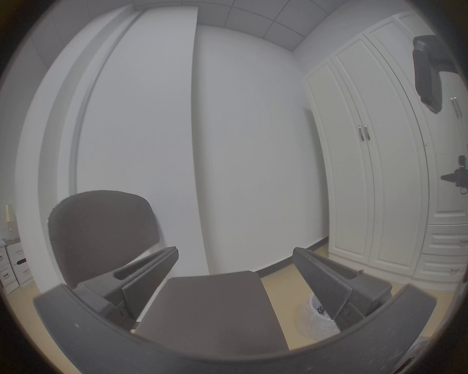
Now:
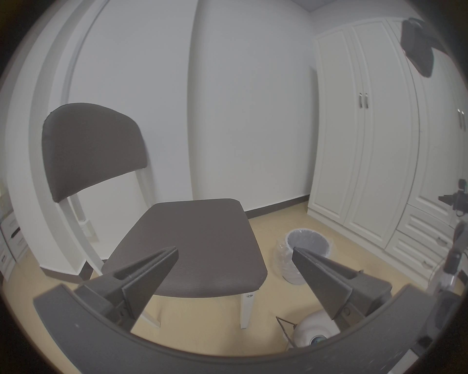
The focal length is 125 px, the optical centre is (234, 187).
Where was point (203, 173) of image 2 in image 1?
[216, 236]
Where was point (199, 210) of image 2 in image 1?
[216, 289]
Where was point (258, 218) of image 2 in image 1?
[277, 273]
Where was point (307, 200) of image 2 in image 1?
[326, 244]
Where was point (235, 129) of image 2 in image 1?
[245, 188]
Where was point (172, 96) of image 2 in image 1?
[179, 170]
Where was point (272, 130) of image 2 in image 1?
[281, 182]
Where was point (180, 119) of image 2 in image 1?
[189, 193]
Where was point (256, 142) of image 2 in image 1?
[267, 197]
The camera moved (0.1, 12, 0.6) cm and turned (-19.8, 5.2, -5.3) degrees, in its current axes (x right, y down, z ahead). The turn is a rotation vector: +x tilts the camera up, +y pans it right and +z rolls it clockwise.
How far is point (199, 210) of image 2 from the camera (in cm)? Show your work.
Same point in image 1: (216, 289)
Lens distortion: too large to triangulate
Estimated depth ≈ 42.9 cm
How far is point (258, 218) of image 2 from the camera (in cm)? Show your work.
Same point in image 1: (277, 273)
Lens distortion: too large to triangulate
Estimated depth ≈ 116.1 cm
